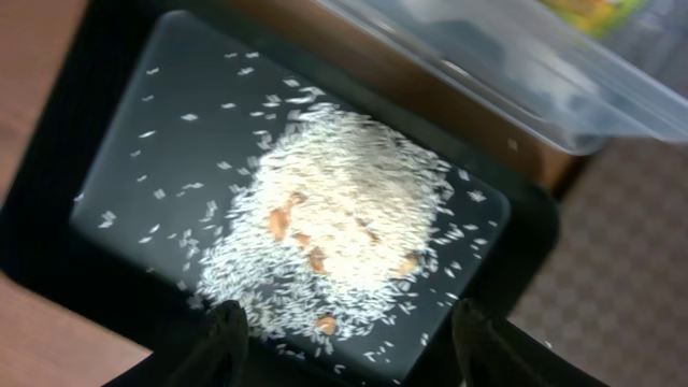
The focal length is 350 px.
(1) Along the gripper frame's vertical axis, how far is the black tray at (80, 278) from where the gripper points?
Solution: 67 mm down
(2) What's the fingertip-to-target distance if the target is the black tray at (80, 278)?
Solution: About 200 mm
